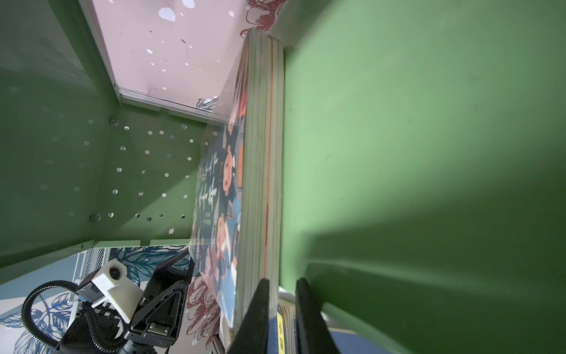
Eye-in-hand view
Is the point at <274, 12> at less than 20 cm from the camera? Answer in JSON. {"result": false}
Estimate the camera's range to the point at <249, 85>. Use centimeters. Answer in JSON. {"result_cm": 12.0}
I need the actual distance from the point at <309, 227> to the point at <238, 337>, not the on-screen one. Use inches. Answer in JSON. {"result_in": 2.0}
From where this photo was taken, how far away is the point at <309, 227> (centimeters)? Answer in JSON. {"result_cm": 9.6}
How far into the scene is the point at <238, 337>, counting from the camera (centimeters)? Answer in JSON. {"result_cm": 6.2}
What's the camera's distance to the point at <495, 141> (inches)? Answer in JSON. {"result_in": 1.6}
